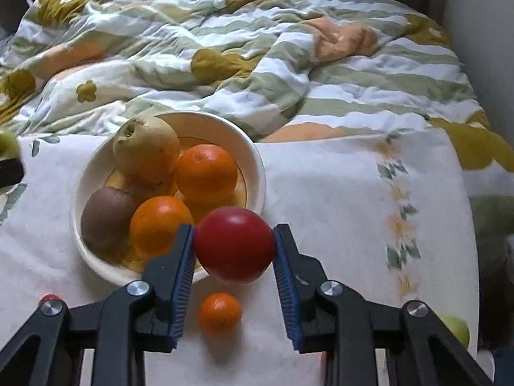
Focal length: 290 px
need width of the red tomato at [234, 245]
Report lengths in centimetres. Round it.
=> Roughly 3 cm.
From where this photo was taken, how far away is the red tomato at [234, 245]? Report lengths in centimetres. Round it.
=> Looks like 10 cm.
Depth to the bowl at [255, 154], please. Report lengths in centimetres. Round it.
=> Maybe 28 cm.
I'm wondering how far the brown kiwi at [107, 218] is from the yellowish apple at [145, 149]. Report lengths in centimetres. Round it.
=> Somewhere around 7 cm.
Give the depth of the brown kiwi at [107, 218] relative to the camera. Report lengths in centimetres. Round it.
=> 24 cm or so.
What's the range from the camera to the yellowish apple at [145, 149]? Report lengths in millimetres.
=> 269 mm or so.
